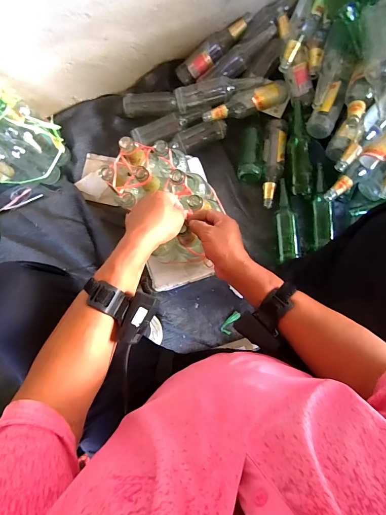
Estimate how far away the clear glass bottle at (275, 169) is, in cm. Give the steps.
Edges: (277, 118), (269, 208)
Real size: about 27.5 cm
Size in pixels = sqrt((277 - 269)^2 + (208 - 118)^2) = 90 px
Focal length: about 290 px
Depth = focal length * real size / size in pixels = 290 * 27.5 / 90 = 88.6 cm
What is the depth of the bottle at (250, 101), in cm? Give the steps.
Edges: (202, 118), (288, 90)
Real size: about 27.1 cm
Size in pixels = sqrt((288 - 202)^2 + (118 - 90)^2) = 90 px
Depth = focal length * real size / size in pixels = 290 * 27.1 / 90 = 87.3 cm
